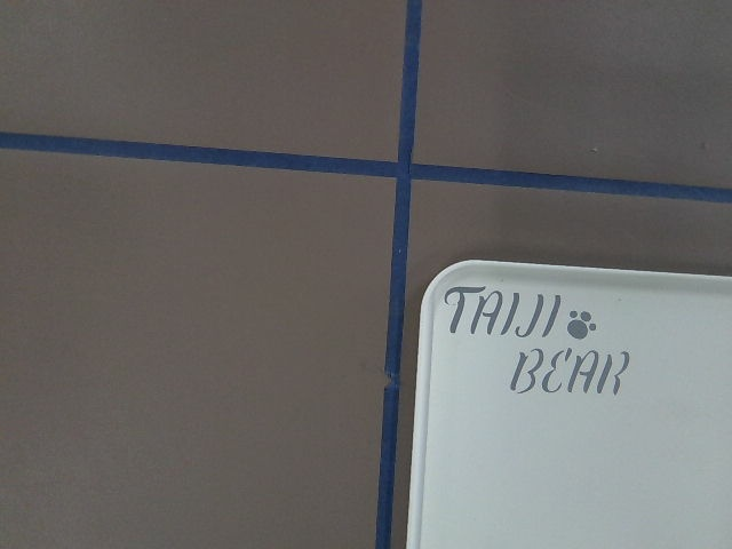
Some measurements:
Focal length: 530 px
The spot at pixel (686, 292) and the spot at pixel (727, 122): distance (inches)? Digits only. 4.8
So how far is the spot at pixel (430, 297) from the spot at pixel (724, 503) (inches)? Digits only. 10.1
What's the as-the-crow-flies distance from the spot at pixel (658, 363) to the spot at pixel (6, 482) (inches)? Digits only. 16.8
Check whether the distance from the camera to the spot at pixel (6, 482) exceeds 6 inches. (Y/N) Y
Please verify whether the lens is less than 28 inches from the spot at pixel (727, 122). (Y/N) Y
